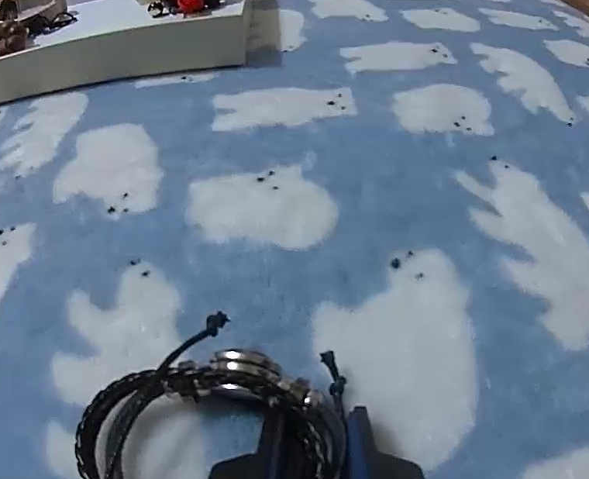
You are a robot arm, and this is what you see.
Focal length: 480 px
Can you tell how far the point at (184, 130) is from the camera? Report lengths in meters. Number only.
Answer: 0.233
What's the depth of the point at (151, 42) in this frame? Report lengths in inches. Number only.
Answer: 10.5
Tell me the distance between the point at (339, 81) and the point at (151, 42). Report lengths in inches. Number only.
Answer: 4.6
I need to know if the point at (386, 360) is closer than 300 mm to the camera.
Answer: yes
